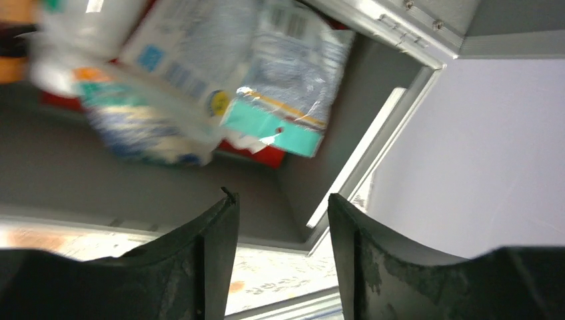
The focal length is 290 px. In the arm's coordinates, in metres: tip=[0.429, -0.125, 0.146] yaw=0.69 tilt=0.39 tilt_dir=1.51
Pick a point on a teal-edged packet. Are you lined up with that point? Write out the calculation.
Teal-edged packet: pixel (279, 133)
Where the gripper would land: (258, 136)
Offset right in the picture ≈ 0.016 m
Offset up in the picture ≈ -0.001 m
Picture right, in the arm's axes = (cos(yaw), sin(yaw)) = (cos(0.69), sin(0.69)) = (0.771, 0.637)
Picture up, in the arm's axes = (-sin(yaw), cos(yaw)) = (-0.637, 0.771)
Move = offset right × picture right + offset up × picture up = 0.016 × (0.771, 0.637) + (-0.001) × (-0.637, 0.771) = (0.013, 0.009) m
Goal = tip + move = (0.429, -0.125) + (0.013, 0.009) = (0.442, -0.116) m
Distance to move = √(0.013² + 0.009²) = 0.016 m
Lined up (within 0.02 m)? 0.016 < 0.02, so yes
